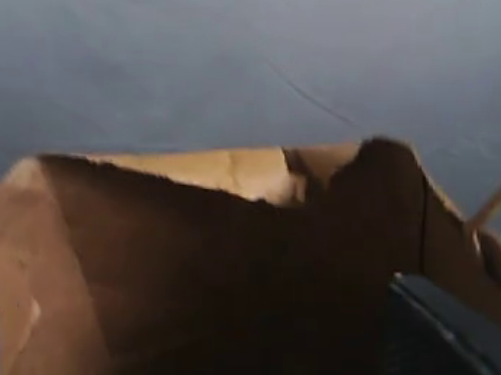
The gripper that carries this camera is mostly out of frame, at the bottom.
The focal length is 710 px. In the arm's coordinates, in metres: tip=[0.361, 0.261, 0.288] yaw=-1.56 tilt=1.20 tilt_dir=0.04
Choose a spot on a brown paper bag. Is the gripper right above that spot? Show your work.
Brown paper bag: at (194, 264)
Where the gripper would land: below the image
Offset right in the image: about -0.001 m
Offset up in the image: about 0.131 m
Image right, in the arm's axes = (cos(yaw), sin(yaw)) = (cos(-1.56), sin(-1.56)) = (0.011, -1.000)
Image up, in the arm's axes = (-sin(yaw), cos(yaw)) = (1.000, 0.011)
Move = offset right * image right + offset up * image up = -0.001 * (0.011, -1.000) + 0.131 * (1.000, 0.011) = (0.131, 0.002) m
Goal = tip + move = (0.361, 0.261) + (0.131, 0.002) = (0.492, 0.263) m
Distance to move = sqrt(0.131^2 + 0.002^2) = 0.131 m
Lined up (within 0.02 m)? 0.131 >= 0.02, so no
